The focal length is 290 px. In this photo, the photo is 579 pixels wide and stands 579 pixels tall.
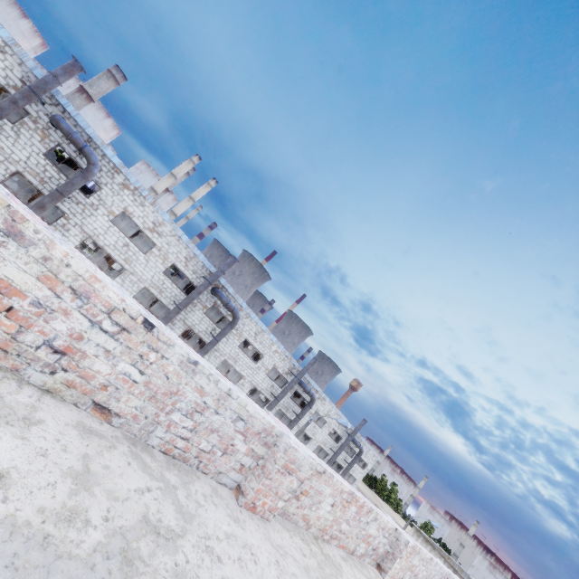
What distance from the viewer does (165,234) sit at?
20062 millimetres

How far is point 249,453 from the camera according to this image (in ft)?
10.3

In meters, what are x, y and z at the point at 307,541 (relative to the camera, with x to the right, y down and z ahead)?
(0.23, 3.29, 3.78)

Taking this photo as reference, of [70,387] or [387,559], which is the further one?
[387,559]

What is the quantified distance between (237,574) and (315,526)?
248 cm

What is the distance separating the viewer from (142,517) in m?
1.85

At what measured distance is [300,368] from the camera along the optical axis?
29.4m

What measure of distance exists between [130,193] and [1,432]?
20.2 meters

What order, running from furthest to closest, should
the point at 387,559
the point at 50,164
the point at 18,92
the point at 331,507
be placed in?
1. the point at 50,164
2. the point at 18,92
3. the point at 387,559
4. the point at 331,507

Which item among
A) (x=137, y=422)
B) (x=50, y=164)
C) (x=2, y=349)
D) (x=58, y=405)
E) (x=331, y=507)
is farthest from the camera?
(x=50, y=164)

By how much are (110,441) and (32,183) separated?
20162mm

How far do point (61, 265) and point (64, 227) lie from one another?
19680mm

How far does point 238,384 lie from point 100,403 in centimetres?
2556

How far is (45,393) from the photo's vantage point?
6.62 feet

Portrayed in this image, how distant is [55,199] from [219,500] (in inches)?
747

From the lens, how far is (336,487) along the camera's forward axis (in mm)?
4152

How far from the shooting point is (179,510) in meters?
2.19

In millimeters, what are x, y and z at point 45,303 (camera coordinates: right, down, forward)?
(-1609, 93, 1910)

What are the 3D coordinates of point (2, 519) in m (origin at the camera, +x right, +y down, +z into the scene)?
(-1.21, 0.97, 1.22)

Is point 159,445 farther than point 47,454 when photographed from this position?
Yes

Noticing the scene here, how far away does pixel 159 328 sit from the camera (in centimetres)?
234

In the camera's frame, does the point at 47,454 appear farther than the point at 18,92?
No

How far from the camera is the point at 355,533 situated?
479 cm
